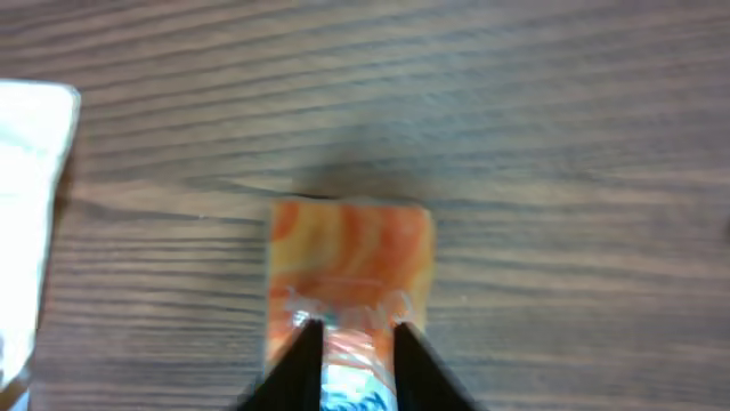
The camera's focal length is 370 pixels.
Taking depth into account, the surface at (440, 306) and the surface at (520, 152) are 6.6 cm apart.
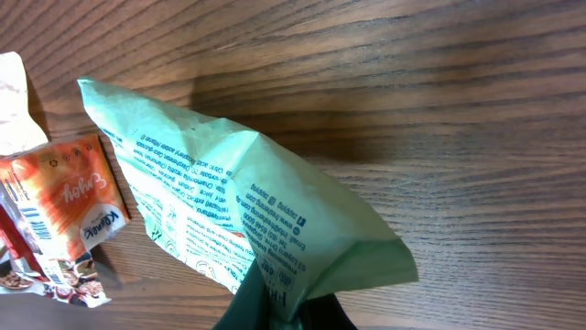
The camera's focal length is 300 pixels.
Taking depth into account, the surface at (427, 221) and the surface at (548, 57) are 7.8 cm apart.
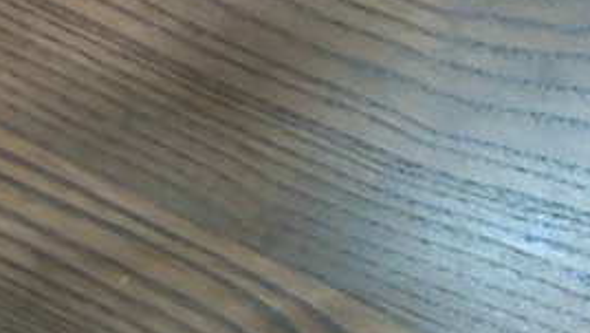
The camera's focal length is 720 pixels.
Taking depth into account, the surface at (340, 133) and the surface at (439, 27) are 4.0 cm apart.
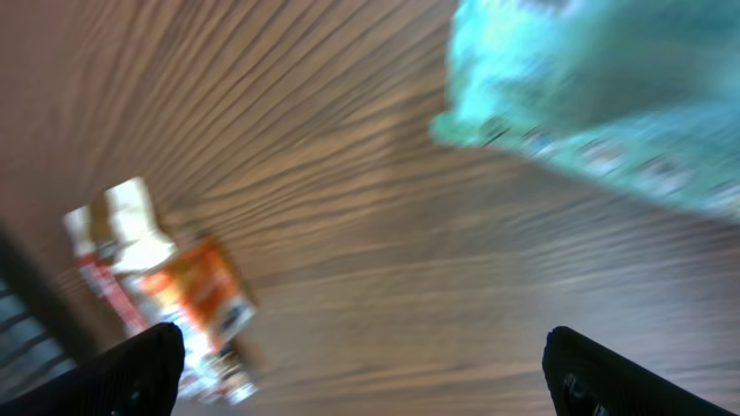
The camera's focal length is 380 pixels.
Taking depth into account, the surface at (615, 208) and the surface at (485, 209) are 5.2 cm apart.
